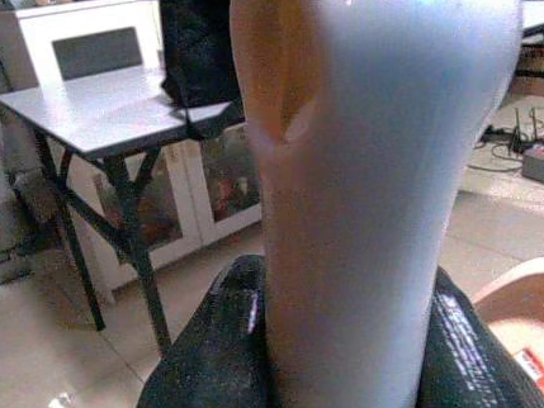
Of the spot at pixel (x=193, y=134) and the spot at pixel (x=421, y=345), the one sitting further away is the spot at pixel (x=193, y=134).
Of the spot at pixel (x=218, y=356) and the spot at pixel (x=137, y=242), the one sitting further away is the spot at pixel (x=137, y=242).
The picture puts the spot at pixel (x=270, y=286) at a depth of 6.4 cm.
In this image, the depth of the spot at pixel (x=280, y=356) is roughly 6.3 cm.
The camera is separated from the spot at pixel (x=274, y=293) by 6.2 cm.
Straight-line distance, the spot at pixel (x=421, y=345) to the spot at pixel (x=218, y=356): 2.4 cm.
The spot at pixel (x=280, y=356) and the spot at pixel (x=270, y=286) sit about 0.9 cm from each other.
